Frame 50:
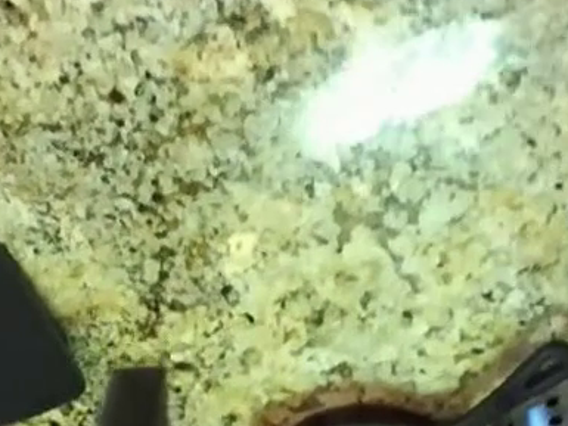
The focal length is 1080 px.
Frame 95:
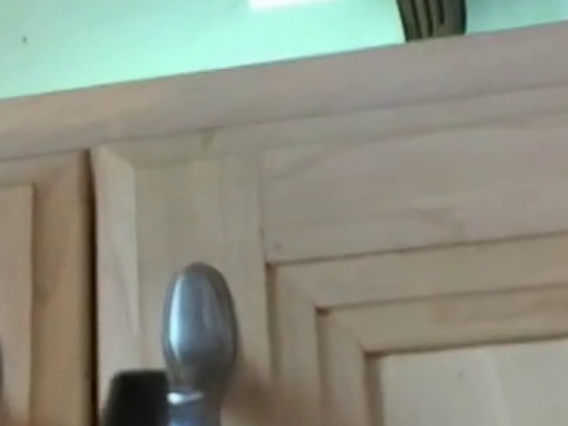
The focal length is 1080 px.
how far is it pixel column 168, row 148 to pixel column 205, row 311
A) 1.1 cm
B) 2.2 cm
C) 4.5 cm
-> C) 4.5 cm
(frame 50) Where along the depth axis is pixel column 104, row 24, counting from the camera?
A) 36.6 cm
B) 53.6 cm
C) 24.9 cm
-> B) 53.6 cm
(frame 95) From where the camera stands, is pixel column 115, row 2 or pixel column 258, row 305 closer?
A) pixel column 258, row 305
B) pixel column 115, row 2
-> A) pixel column 258, row 305
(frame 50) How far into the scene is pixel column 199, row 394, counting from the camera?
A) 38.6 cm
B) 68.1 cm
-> B) 68.1 cm
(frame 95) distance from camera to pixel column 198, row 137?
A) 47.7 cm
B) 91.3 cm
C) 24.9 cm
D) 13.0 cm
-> C) 24.9 cm
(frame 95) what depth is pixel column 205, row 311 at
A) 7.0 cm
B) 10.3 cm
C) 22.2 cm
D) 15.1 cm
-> C) 22.2 cm
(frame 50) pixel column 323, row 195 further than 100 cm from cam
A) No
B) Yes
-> A) No
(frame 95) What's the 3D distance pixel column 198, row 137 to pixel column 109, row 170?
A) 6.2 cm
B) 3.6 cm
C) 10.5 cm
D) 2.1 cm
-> D) 2.1 cm
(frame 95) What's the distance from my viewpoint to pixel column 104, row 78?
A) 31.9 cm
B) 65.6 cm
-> B) 65.6 cm
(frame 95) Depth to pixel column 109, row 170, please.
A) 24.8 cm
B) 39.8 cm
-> A) 24.8 cm
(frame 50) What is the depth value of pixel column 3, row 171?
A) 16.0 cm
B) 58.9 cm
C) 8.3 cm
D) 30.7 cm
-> B) 58.9 cm
